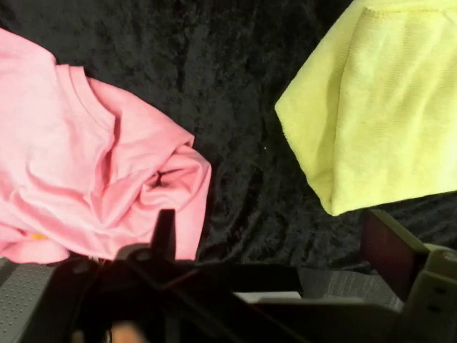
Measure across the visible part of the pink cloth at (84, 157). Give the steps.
Real size ~ 17.3 cm
Edge pixels: (41, 263), (113, 86)
Apparent size = sqrt((113 - 41)**2 + (263 - 86)**2) = 191 px
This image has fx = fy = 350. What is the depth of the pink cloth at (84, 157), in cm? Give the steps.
Distance from the camera = focal length * real size / apparent size = 350 * 17.3 / 191 = 31.7 cm
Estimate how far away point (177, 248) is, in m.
0.29
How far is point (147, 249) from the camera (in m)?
0.12
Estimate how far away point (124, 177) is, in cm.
27.8
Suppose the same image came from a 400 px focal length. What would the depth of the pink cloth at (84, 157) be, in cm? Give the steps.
Distance from the camera = focal length * real size / apparent size = 400 * 17.3 / 191 = 36.2 cm
